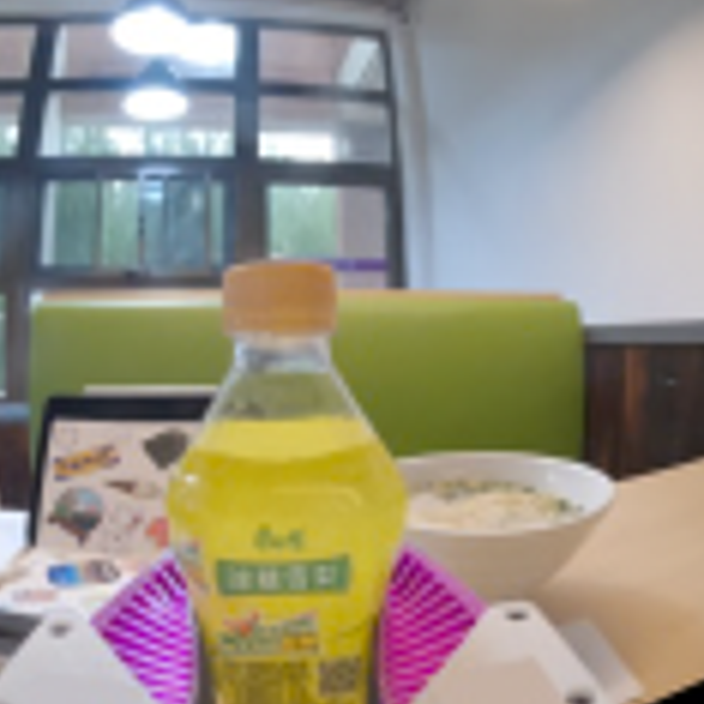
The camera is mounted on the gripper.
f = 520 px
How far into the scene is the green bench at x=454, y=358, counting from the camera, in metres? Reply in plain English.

From the lens, the green bench at x=454, y=358 is about 1.22 m away.

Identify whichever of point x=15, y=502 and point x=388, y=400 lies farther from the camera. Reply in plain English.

Checking point x=15, y=502 against point x=388, y=400, the farther from the camera turns out to be point x=15, y=502.

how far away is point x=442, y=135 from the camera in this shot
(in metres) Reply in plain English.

The distance between the camera and point x=442, y=135 comes out to 2.81 m.

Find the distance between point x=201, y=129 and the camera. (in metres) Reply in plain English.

The distance from the camera to point x=201, y=129 is 2.89 m.

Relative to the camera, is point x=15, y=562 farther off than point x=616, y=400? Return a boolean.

false

